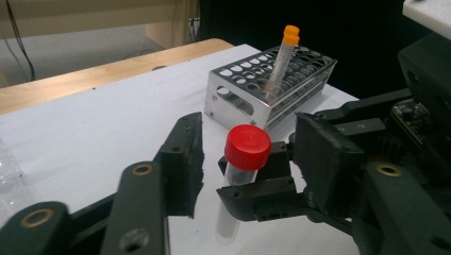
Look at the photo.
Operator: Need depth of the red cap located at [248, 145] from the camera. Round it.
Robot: Estimated at 10cm.
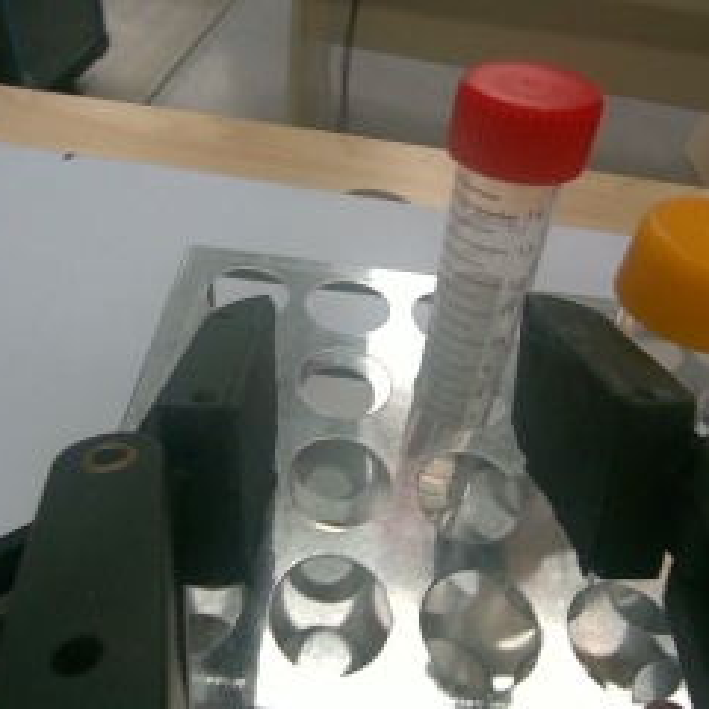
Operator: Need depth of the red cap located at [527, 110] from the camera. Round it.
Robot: Estimated at 9cm.
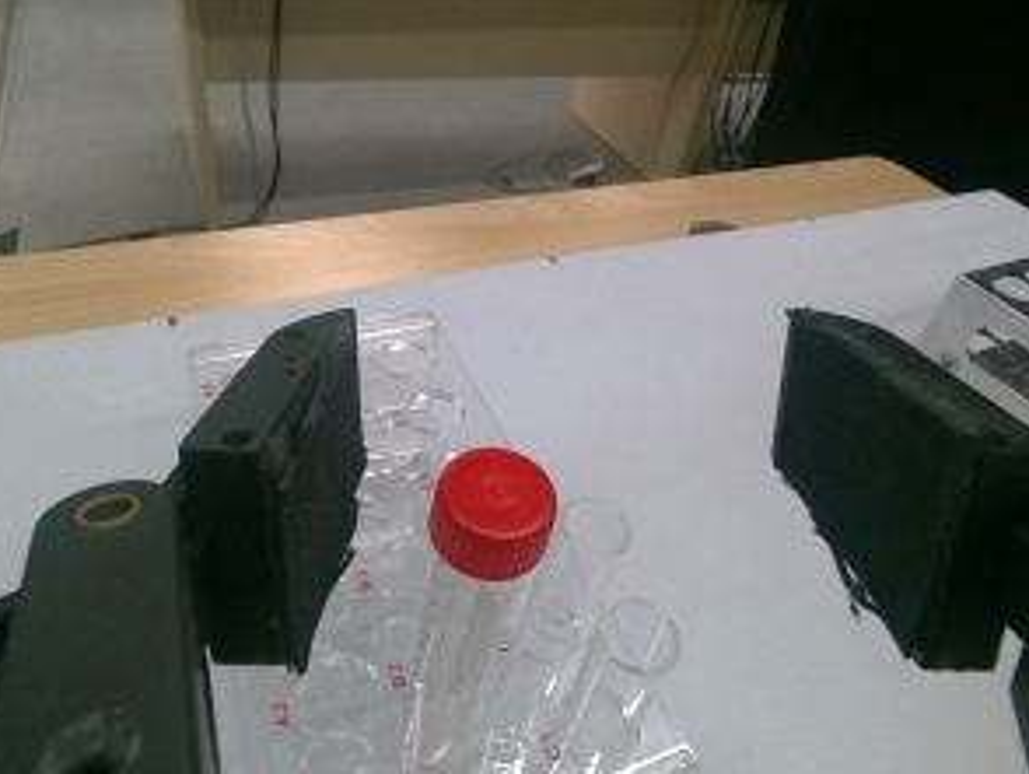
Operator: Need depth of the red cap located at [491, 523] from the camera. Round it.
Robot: Estimated at 12cm.
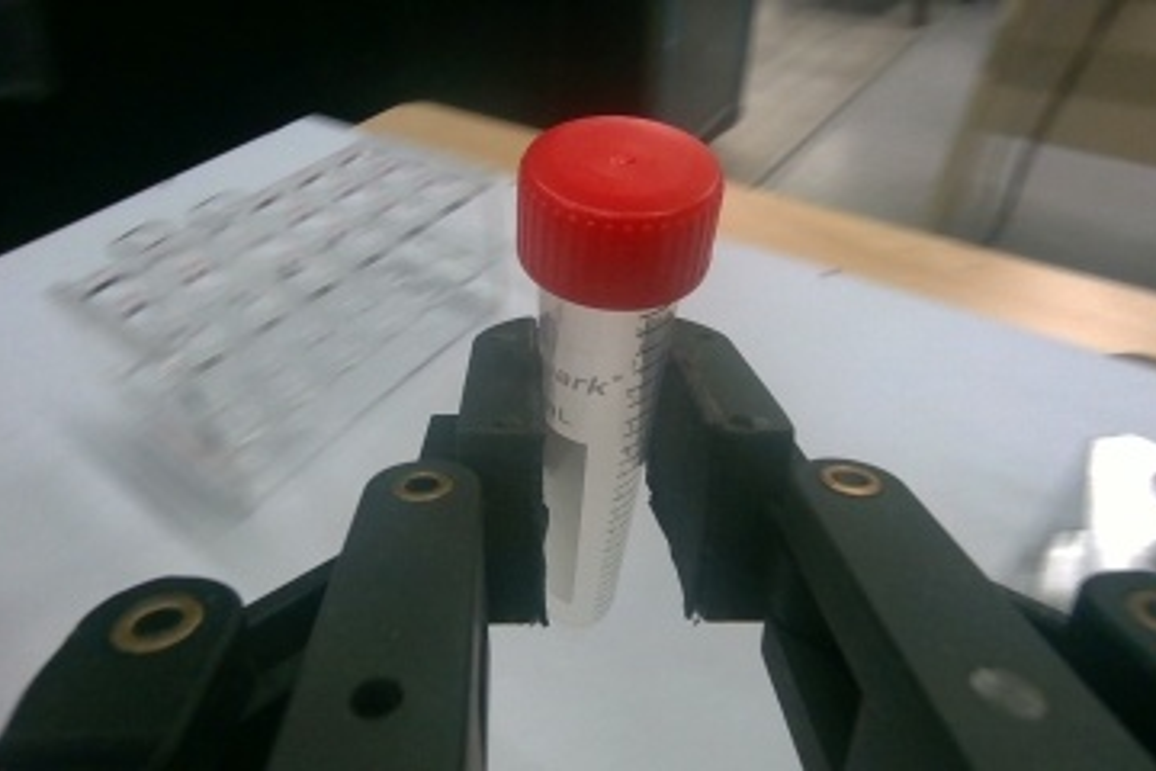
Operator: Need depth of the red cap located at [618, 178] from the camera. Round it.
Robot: Estimated at 7cm.
